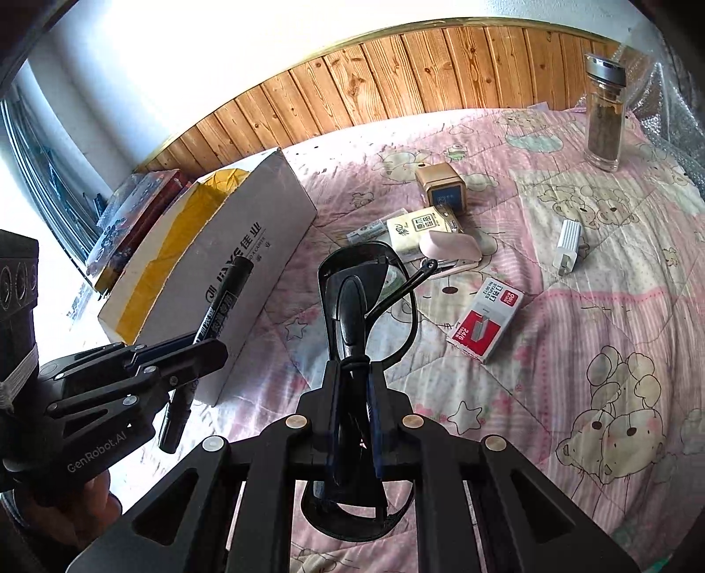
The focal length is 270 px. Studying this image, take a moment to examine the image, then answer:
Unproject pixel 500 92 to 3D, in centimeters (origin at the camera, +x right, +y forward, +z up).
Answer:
(33.2, 40.5, 46.1)

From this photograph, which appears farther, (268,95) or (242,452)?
(268,95)

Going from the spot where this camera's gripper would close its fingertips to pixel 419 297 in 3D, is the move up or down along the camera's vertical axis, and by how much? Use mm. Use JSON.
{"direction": "up", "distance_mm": 38}

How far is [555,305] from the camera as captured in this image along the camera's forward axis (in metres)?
0.188

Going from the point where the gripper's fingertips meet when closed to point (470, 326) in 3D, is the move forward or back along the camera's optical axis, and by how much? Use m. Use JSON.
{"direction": "forward", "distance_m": 0.067}

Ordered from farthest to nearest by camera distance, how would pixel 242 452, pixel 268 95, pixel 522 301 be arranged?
1. pixel 268 95
2. pixel 522 301
3. pixel 242 452

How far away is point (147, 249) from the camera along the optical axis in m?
0.345

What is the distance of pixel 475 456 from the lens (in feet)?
0.209

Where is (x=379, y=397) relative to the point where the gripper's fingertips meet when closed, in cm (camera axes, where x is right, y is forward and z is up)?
(0.9, -3.8, 0.1)

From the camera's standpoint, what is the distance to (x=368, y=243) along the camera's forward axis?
14.3cm

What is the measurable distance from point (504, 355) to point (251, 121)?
78.0cm

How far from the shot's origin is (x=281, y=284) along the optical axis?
1.068 ft

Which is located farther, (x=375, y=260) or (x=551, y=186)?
(x=551, y=186)

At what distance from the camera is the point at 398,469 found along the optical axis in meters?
0.065

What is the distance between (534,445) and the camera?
139 mm

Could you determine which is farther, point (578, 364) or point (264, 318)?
point (264, 318)

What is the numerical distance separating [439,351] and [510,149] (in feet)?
1.162

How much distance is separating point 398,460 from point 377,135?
1.892ft

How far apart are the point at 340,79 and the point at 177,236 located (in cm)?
49.0

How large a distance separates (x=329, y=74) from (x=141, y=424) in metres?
0.687

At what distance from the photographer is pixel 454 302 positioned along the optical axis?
23.0 centimetres

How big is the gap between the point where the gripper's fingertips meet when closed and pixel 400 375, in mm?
93

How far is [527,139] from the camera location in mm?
333

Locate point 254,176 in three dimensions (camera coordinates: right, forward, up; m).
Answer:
(-0.111, 0.271, 0.139)

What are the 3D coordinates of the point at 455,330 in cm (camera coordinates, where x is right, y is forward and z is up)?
(8.1, 20.0, -2.4)

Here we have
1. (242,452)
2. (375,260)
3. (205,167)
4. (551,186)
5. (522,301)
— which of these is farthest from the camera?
(205,167)

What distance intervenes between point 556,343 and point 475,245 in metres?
0.116
